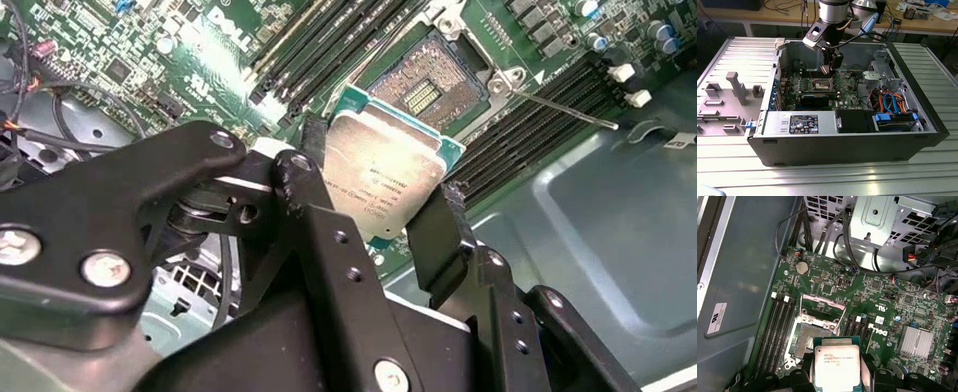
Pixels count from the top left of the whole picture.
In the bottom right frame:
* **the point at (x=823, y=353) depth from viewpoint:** 14.6 cm
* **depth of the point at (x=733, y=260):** 15.3 cm
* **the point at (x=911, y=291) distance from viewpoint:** 25.9 cm
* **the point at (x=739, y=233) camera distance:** 15.0 cm
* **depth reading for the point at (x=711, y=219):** 11.8 cm
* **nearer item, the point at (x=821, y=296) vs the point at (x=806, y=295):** The point at (x=806, y=295)
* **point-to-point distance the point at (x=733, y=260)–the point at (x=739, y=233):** 2.6 cm
